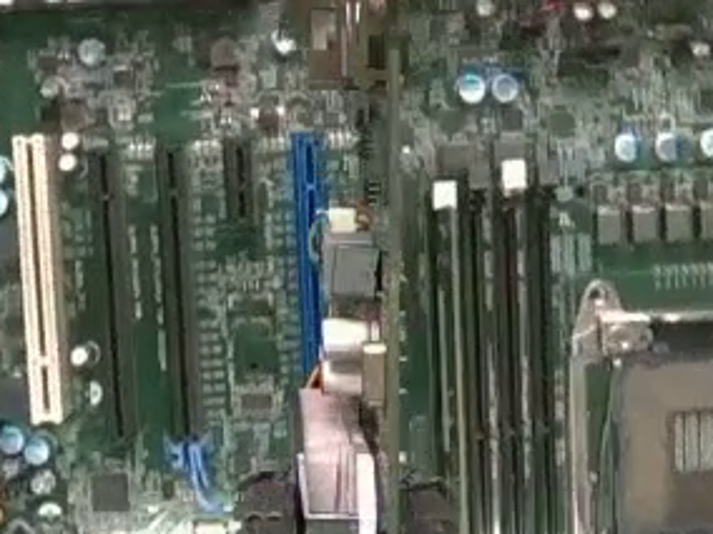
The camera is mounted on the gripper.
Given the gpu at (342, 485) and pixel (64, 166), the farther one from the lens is pixel (64, 166).
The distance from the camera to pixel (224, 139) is 30 centimeters.
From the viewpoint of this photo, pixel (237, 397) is 31 centimeters away.
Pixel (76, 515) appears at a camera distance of 31 centimeters.
